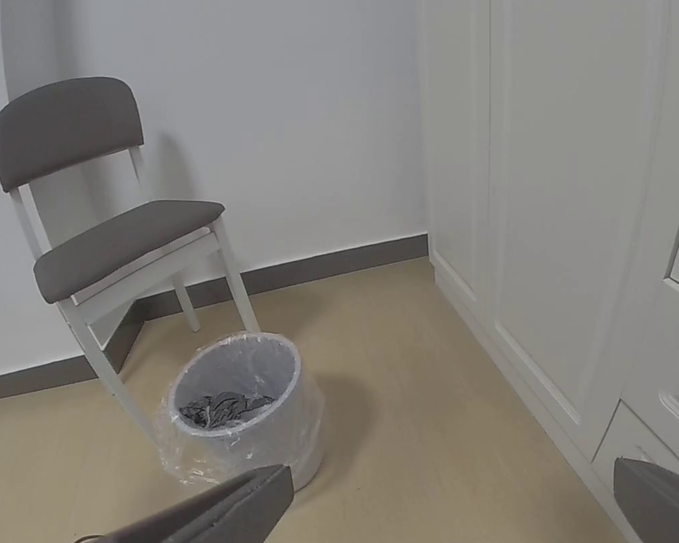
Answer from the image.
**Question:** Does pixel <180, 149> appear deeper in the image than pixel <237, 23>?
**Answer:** yep

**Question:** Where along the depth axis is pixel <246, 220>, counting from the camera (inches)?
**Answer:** 47.0 in

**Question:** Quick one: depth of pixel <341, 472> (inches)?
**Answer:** 24.4 in

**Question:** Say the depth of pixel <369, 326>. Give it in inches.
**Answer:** 39.7 in

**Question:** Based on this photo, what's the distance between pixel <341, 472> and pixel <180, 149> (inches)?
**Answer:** 39.6 in

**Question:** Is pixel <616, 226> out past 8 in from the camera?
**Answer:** yep

